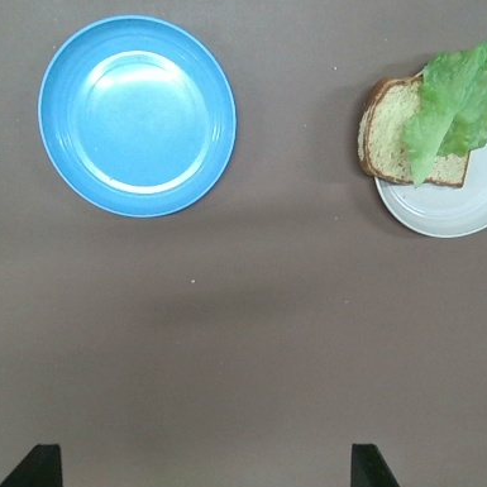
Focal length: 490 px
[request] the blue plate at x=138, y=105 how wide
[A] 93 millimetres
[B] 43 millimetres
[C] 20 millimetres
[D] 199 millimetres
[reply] D
